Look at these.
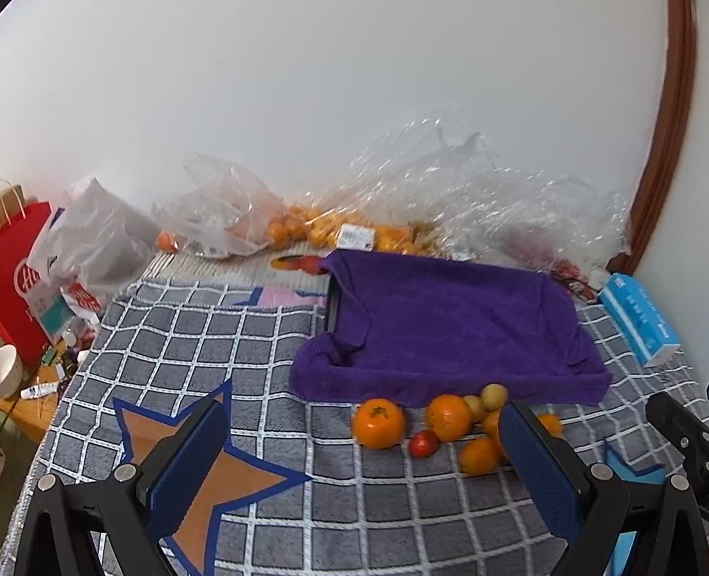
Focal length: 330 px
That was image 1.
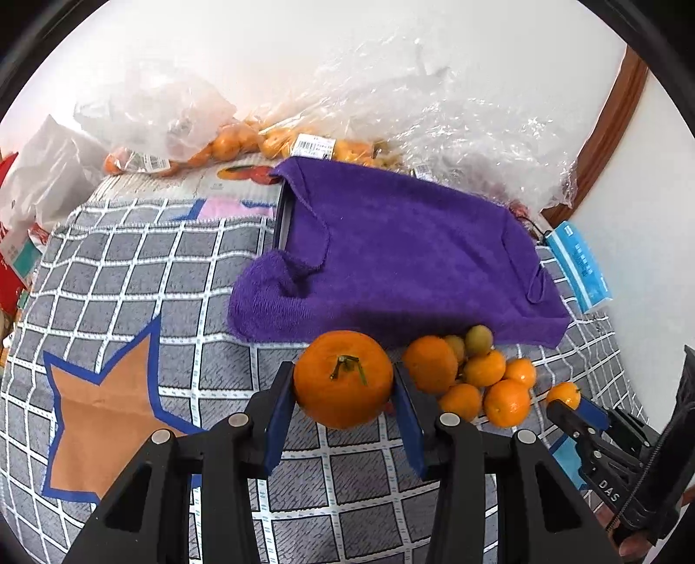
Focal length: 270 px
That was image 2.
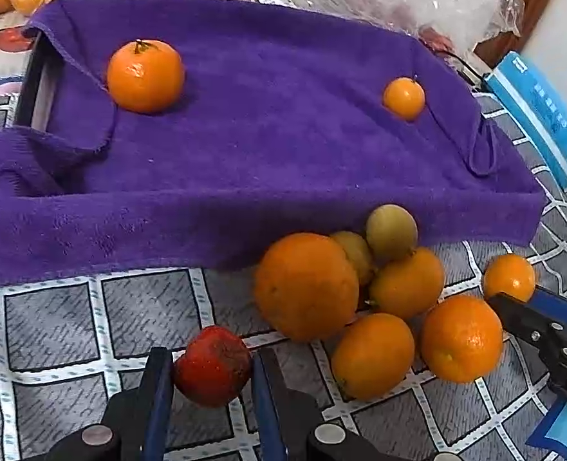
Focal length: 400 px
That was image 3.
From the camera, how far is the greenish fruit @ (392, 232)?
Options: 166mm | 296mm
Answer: 166mm
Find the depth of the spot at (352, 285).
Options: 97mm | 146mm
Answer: 146mm
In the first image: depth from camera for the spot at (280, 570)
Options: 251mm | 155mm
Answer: 155mm
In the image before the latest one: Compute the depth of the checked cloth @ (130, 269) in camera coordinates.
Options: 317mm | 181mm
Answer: 181mm
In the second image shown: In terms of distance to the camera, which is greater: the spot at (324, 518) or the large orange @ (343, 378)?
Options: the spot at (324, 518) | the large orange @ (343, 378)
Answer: the spot at (324, 518)
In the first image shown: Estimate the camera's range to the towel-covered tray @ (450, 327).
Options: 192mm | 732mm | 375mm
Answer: 375mm
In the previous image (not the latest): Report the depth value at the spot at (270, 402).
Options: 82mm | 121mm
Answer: 82mm
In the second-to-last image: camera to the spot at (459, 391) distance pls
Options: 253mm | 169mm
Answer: 169mm
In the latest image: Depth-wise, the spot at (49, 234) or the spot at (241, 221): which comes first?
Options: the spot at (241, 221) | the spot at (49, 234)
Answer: the spot at (49, 234)
